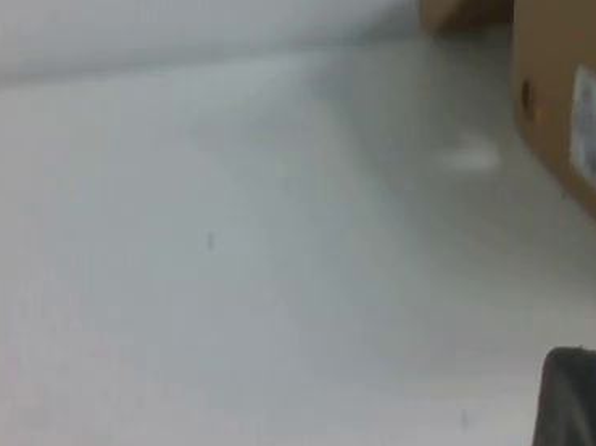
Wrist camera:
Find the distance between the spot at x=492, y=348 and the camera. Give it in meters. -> Maybe 0.427 meters.
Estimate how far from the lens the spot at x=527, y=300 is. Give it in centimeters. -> 45.6 centimeters or so.
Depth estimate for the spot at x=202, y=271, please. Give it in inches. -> Approximately 19.5 inches.
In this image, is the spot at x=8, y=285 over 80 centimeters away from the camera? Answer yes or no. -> no
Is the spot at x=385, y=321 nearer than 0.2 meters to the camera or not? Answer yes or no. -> no
